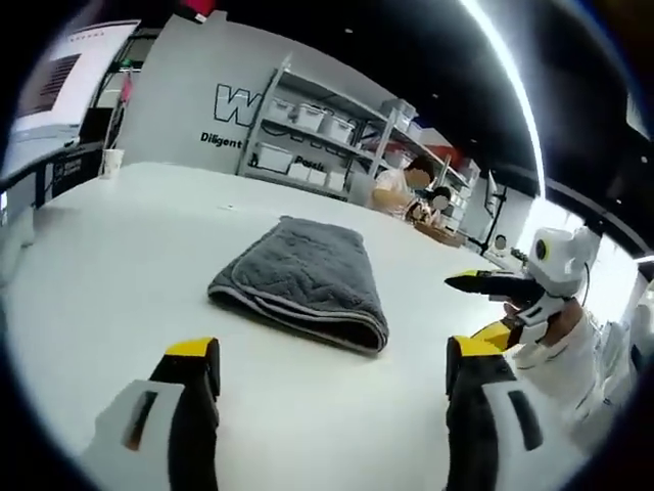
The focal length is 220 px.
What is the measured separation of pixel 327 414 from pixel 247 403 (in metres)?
0.058

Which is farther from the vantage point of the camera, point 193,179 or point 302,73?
point 302,73

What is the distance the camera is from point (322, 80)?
232.4 cm

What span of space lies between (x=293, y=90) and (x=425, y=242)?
8.075ft

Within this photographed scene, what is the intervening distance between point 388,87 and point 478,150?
2.555m

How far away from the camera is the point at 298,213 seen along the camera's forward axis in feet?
2.142

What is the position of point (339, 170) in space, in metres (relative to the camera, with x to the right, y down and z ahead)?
(0.127, -1.107, 3.059)

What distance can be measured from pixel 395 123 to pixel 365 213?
2.133m

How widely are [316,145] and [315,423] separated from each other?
120.20 inches

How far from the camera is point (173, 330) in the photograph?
5.36 inches

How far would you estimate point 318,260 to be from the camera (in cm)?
31.0

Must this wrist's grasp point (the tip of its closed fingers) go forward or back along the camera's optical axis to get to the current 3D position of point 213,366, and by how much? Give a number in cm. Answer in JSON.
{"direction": "back", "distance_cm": 4.2}

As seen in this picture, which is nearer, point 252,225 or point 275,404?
point 275,404

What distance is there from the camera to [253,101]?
82.99 inches

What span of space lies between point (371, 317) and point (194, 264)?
0.219m

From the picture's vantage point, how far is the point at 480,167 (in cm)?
437.4

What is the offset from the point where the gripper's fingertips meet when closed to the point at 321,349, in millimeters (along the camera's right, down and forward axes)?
(-7, 48, 65)

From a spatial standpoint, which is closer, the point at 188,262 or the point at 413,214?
the point at 188,262

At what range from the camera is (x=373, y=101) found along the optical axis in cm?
280.3

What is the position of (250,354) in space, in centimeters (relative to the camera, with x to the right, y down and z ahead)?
(-6.6, 9.0, 15.4)

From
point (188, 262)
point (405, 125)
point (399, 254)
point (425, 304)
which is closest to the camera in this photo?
point (188, 262)

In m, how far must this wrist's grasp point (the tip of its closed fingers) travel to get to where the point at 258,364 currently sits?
0.076

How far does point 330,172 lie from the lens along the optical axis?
2.682 m

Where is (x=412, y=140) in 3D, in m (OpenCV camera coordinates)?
(1.188, -1.533, 2.745)

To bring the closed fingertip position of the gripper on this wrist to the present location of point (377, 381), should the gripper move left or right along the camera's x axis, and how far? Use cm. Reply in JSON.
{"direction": "right", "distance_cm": 4.6}

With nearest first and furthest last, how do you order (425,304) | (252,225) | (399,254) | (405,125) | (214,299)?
(214,299)
(425,304)
(252,225)
(399,254)
(405,125)

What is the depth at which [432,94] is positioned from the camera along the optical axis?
248.7 cm
